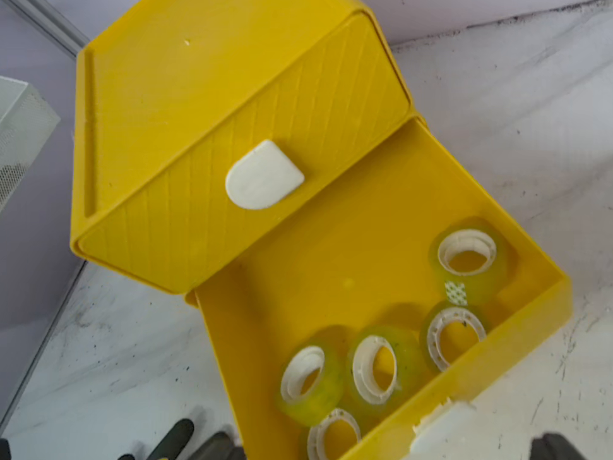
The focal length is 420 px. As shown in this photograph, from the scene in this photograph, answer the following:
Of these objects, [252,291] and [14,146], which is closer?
[252,291]

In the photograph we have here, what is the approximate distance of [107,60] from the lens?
0.344 metres

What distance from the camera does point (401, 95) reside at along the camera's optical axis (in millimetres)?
238

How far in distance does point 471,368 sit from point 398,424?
0.043 metres

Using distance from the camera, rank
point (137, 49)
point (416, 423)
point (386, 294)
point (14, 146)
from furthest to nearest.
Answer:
point (14, 146)
point (137, 49)
point (386, 294)
point (416, 423)

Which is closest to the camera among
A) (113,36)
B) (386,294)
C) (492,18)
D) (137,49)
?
(386,294)

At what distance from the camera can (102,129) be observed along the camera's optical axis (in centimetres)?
29.0

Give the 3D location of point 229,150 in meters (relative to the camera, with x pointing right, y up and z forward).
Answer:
(-0.037, 0.039, 0.229)

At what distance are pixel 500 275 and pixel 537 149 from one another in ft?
0.579

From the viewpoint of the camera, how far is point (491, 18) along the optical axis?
0.445 meters

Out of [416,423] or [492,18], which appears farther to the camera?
[492,18]

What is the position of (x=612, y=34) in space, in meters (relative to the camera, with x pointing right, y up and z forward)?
(0.295, 0.177, 0.360)

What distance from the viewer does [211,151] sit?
0.227m

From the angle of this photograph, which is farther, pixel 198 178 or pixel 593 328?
pixel 593 328

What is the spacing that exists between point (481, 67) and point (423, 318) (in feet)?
0.975

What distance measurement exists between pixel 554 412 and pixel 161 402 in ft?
1.237

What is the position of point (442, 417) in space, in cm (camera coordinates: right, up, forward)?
(6.8, -8.5, 20.2)

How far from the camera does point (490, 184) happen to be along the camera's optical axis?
1.206 ft

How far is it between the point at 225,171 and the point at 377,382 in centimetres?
14.7

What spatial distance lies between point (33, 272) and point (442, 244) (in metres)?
0.670

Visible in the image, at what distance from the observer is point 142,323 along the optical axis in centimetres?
55.0

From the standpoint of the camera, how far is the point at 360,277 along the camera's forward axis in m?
0.305

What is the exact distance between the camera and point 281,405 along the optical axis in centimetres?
26.9
